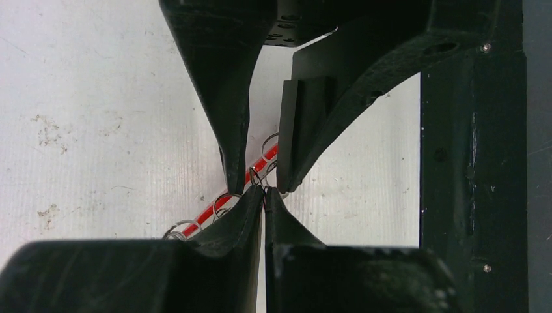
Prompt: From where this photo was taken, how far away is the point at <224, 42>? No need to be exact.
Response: 3in

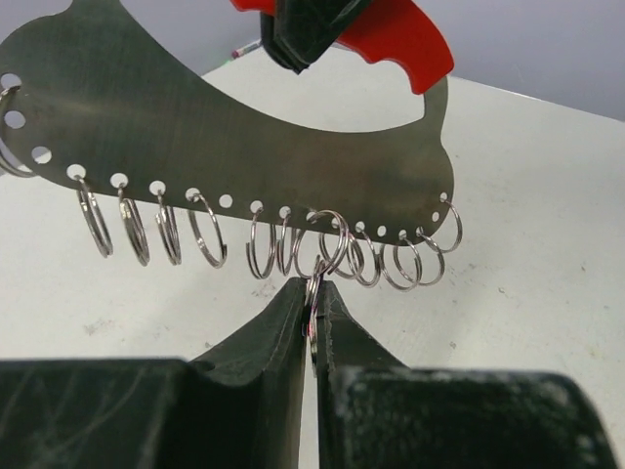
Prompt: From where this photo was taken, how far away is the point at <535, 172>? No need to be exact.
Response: 19in

